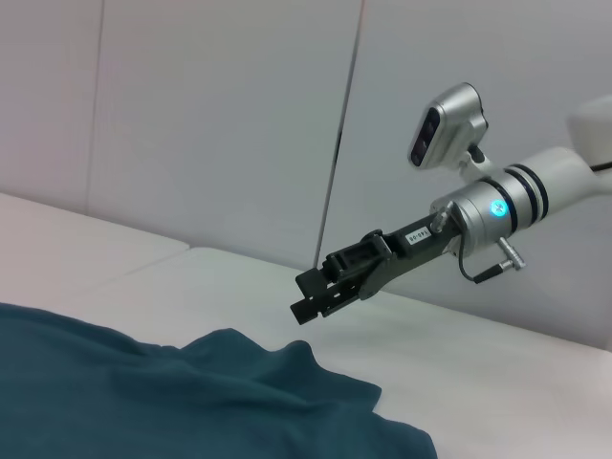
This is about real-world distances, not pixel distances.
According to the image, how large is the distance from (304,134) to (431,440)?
1.587 feet

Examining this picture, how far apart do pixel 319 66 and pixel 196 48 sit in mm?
182

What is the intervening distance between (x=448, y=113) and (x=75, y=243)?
0.52m

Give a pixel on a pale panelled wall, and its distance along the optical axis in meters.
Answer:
(192, 125), 0.852 meters

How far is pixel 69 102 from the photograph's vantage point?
2.956ft

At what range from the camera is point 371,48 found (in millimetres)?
758

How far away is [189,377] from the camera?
442 millimetres

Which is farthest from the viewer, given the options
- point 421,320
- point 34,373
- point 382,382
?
point 421,320

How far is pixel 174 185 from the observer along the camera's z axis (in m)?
0.88

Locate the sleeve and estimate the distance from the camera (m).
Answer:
(288,383), 0.479 m

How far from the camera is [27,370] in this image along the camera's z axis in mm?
447

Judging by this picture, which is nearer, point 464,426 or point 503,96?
point 464,426

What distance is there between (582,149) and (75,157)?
0.72m

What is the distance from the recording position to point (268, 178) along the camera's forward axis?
83.6 centimetres

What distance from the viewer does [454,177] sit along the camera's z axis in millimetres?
761

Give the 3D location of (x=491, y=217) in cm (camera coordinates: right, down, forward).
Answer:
(16.9, -1.4, 51.5)

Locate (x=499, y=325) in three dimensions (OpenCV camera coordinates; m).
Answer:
(0.256, 0.118, 0.752)

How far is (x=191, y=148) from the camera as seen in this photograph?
0.86 metres

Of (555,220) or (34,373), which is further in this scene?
(555,220)
